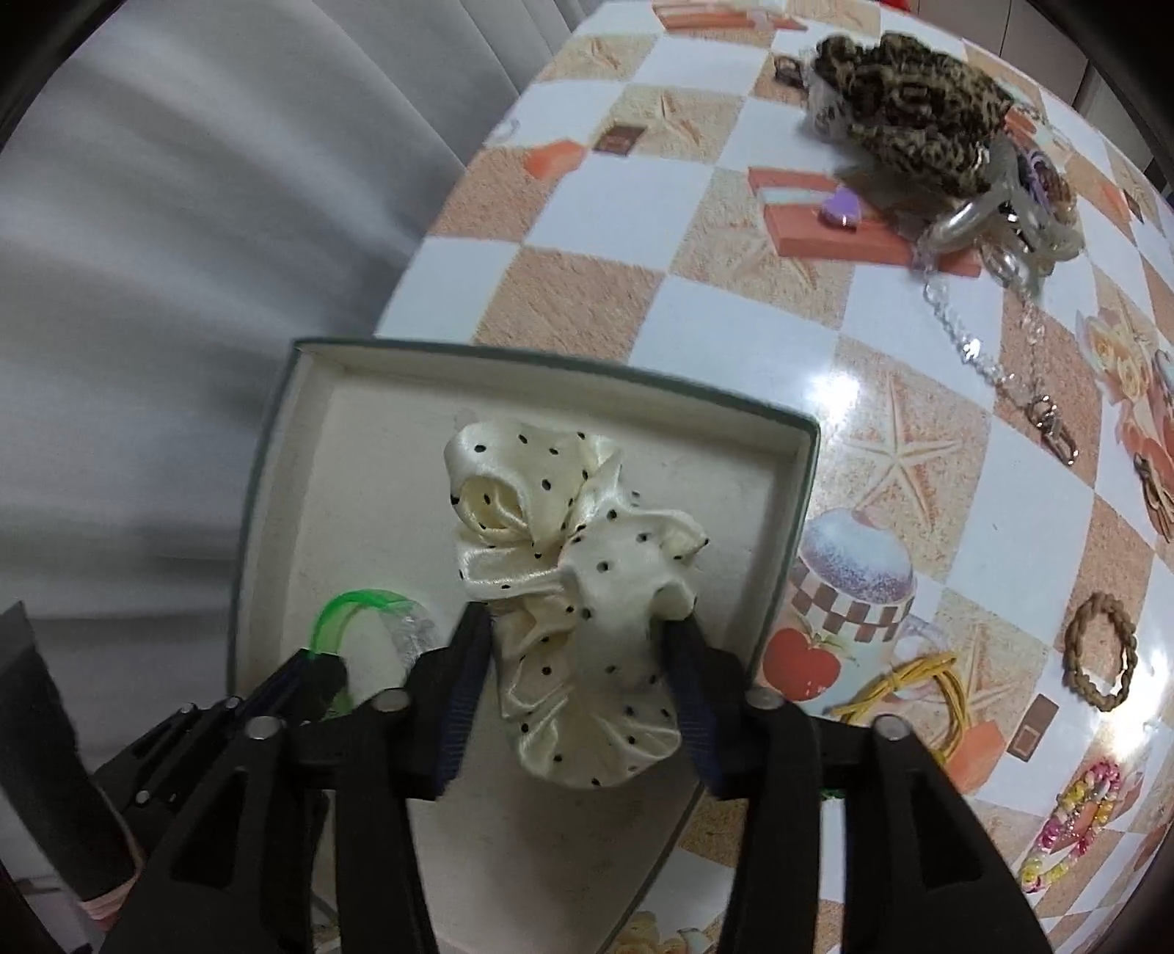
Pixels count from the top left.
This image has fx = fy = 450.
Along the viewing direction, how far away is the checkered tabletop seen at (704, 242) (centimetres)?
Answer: 14.7 cm
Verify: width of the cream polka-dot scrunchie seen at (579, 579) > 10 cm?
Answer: no
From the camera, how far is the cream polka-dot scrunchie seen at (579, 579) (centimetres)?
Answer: 10.2 cm
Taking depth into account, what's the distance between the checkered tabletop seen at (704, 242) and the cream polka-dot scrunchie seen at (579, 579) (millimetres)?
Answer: 135 mm
